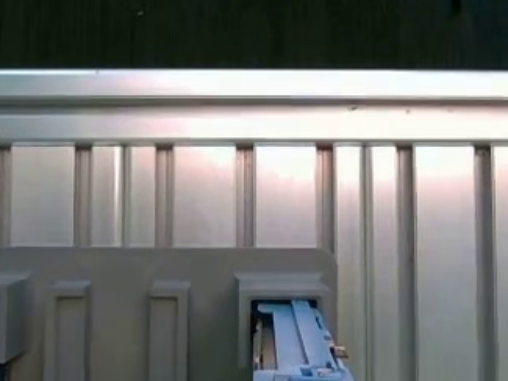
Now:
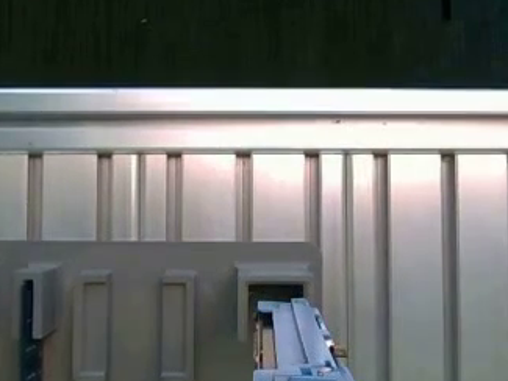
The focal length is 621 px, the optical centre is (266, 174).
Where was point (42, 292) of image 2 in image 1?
[7, 308]
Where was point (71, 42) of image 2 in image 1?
[64, 36]
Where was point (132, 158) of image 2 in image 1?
[115, 150]
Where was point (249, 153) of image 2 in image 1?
[251, 145]
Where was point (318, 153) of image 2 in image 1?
[331, 145]
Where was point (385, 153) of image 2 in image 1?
[409, 145]
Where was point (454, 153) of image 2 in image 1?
[489, 145]
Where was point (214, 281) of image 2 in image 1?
[211, 295]
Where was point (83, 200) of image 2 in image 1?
[58, 200]
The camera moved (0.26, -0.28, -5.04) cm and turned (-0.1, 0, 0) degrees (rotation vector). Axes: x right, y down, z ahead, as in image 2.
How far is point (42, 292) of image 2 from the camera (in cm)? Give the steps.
Same point in image 1: (7, 308)
Lens distortion: small
With the camera's turn undone = (7, 308) rotated by (0.1, 0, 0) degrees = (7, 307)
Parallax in x = 7 − 42 = -35 px
Pixels from centre = 7 − 266 = -259 px
Depth = (focal length × move right − pixels from centre × move ahead) / parallax = (621 × 0.26 − (-259) × (-5.04)) / (-35) = (161.46 − 1305.36) / (-35) = -1143.9 / (-35) = 32.7 cm
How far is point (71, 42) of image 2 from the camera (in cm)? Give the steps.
Same point in image 1: (64, 36)
Lens distortion: small
With the camera's turn undone = (64, 36) rotated by (0.1, 0, 0) degrees = (64, 35)
Parallax in x = 64 − 71 = -7 px, too small to triangulate
Depth ≈ 117.5 cm
